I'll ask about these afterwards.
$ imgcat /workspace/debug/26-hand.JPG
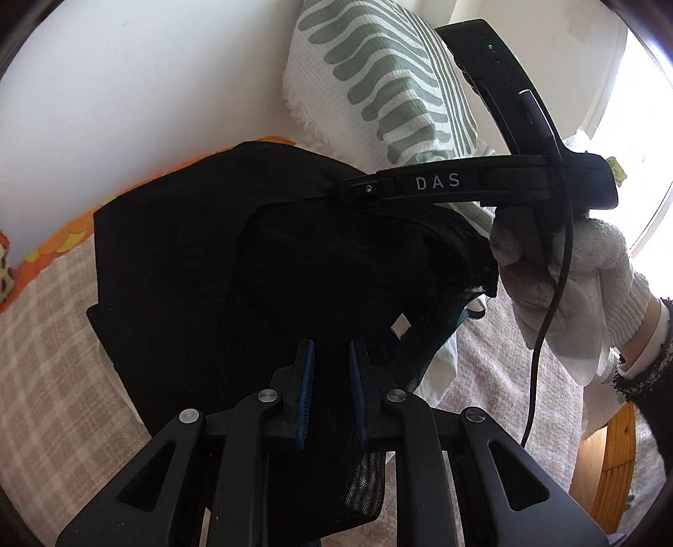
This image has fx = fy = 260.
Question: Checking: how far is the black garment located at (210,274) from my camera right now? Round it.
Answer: 11 centimeters.

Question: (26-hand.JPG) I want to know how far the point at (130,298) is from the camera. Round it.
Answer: 10 centimeters.

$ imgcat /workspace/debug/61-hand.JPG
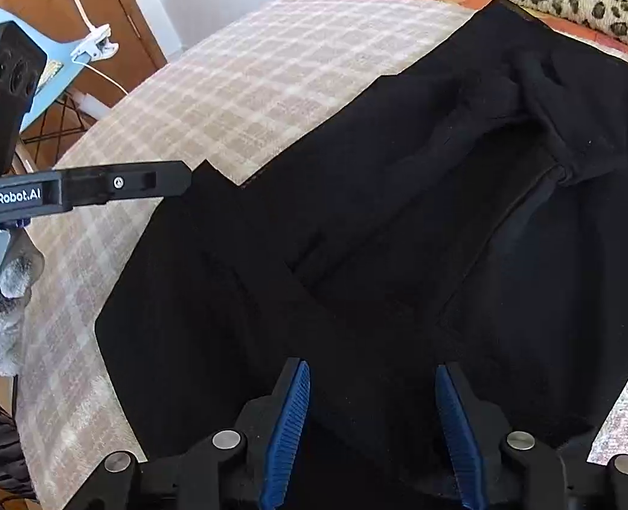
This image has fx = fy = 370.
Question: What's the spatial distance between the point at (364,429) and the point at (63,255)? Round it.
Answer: 28 centimeters.

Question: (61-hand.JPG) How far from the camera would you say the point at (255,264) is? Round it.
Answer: 16 centimeters.

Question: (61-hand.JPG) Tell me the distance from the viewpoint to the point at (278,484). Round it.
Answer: 7 centimeters.

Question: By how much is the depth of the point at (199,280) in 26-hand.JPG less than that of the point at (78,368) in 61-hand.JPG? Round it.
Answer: 8 centimeters.

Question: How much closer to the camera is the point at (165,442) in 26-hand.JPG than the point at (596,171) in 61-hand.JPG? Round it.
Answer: 8 centimeters.

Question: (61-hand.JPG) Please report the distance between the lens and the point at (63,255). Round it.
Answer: 26 centimeters.

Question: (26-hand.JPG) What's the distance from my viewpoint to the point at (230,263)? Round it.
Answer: 12 centimeters.

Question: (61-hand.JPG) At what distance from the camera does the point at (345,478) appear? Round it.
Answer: 10 centimeters.

